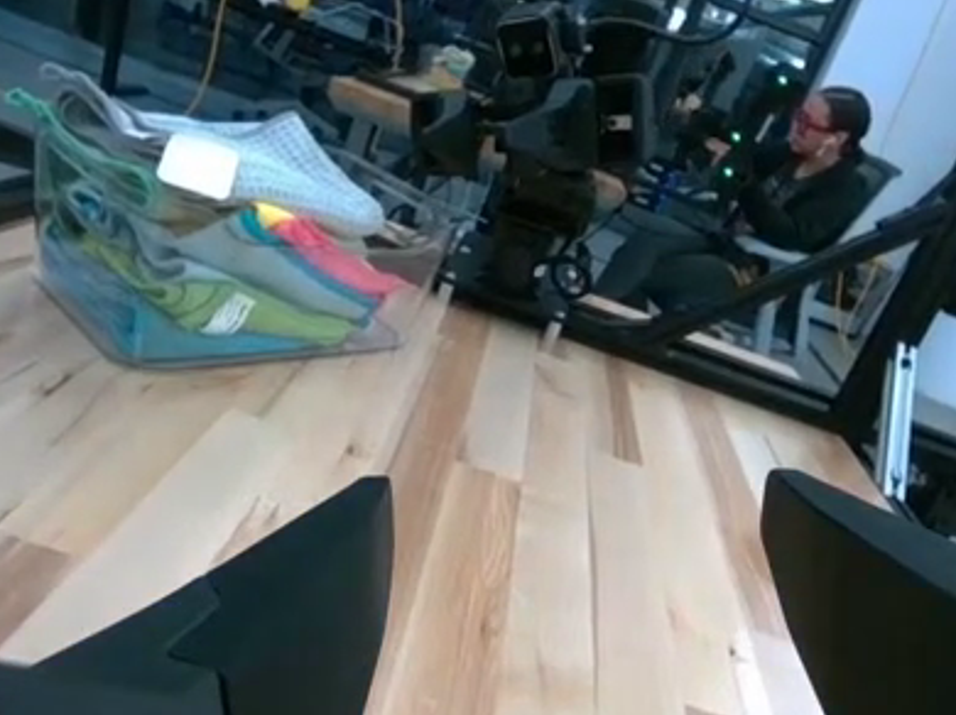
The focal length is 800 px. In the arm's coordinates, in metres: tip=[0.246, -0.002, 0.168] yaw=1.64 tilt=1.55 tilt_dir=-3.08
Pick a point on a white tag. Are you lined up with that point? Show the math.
White tag: at (197, 167)
Spot straight below the gripper: below the image
Gap right in the image: about -0.161 m
Gap up in the image: about 0.324 m
Image right, in the arm's axes = (cos(yaw), sin(yaw)) = (cos(1.64), sin(1.64)) = (-0.069, 0.998)
Image up, in the arm's axes = (-sin(yaw), cos(yaw)) = (-0.998, -0.069)
Move = gap right * image right + gap up * image up = -0.161 * (-0.069, 0.998) + 0.324 * (-0.998, -0.069) = (-0.312, -0.183) m
New position = tip + move = (0.246, -0.002) + (-0.312, -0.183) = (-0.066, -0.185) m
Distance to move = sqrt((-0.312)^2 + (-0.183)^2) = 0.362 m
Lined up (within 0.02 m)? 0.362 >= 0.02, so no
